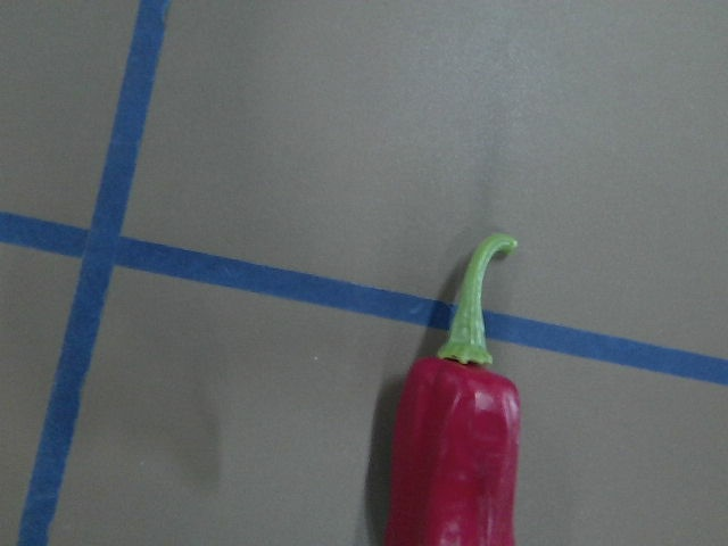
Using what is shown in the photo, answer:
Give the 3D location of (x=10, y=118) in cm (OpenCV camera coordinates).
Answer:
(-11.8, -5.2, 17.5)

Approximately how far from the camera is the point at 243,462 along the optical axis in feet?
0.59

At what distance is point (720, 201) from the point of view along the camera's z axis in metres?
0.21

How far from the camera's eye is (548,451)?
195mm

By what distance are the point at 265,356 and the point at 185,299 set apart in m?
0.03

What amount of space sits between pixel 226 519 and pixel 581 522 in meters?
0.13

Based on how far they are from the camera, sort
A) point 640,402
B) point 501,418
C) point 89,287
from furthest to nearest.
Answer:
point 640,402
point 89,287
point 501,418

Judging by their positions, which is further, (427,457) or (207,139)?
(207,139)

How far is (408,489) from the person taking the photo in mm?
160

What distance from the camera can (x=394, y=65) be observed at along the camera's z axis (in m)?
0.19

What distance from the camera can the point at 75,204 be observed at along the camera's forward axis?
0.18 m

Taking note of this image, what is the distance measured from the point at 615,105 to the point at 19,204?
218mm

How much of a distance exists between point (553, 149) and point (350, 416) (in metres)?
0.12

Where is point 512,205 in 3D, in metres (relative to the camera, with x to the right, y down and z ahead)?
(0.055, -0.026, 0.197)

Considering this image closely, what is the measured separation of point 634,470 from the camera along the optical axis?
0.652 ft

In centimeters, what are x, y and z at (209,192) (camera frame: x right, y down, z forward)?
(-5.3, -2.9, 18.3)

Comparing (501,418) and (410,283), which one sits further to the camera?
(410,283)

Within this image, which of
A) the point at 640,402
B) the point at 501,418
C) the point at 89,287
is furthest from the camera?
the point at 640,402

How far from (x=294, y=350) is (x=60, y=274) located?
8.1 cm

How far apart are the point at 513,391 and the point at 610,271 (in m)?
0.07

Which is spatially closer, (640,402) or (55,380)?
(55,380)

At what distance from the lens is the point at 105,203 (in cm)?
17.8

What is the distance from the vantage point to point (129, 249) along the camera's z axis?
0.585ft
